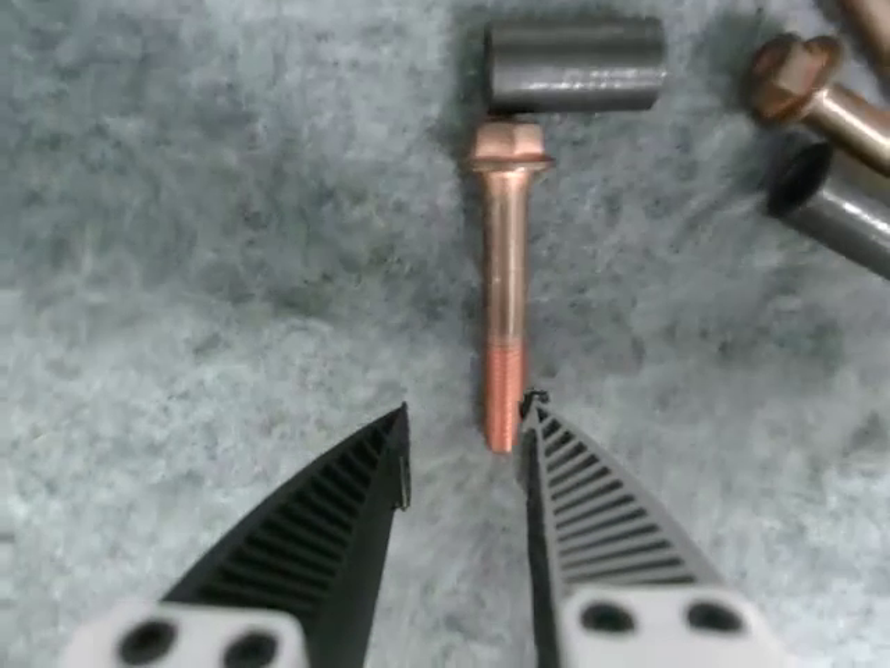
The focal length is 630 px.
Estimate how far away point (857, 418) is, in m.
0.156
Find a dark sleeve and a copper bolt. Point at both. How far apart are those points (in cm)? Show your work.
Dark sleeve: at (573, 63), depth ≈ 12.1 cm
Copper bolt: at (504, 279), depth ≈ 13.4 cm
Offset across the image ≈ 4.2 cm
Depth offset = 13.4 − 12.1 = 1.3 cm
Distance = √(offset across the image² + depth offset²) = √(4.2² + 1.3²) = 4.4 cm
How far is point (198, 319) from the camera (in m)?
0.141
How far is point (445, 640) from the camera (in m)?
0.164
